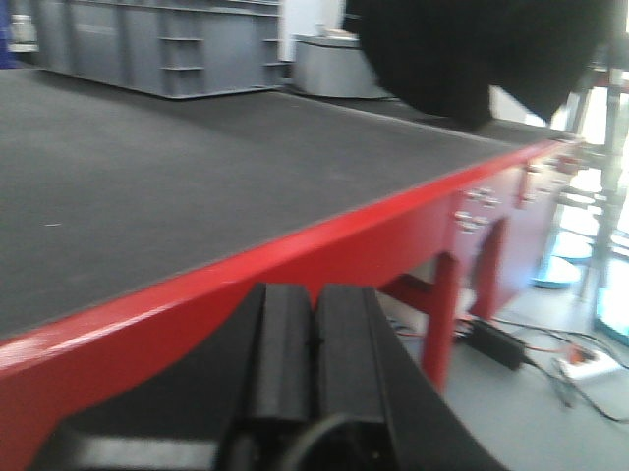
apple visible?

nope

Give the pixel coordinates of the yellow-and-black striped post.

yellow-and-black striped post not found

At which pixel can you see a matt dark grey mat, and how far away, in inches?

147,167, 26.9 inches

